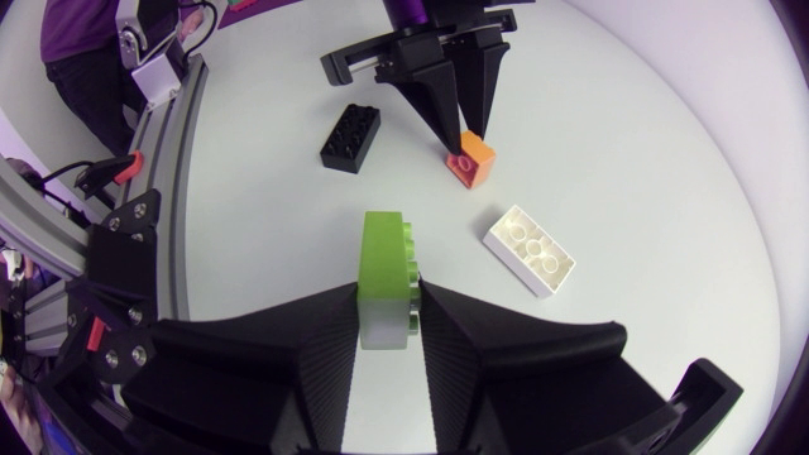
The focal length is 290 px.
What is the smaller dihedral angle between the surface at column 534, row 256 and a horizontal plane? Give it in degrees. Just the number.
2
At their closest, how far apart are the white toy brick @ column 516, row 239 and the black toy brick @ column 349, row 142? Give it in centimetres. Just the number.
10.8
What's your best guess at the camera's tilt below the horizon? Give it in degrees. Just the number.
64
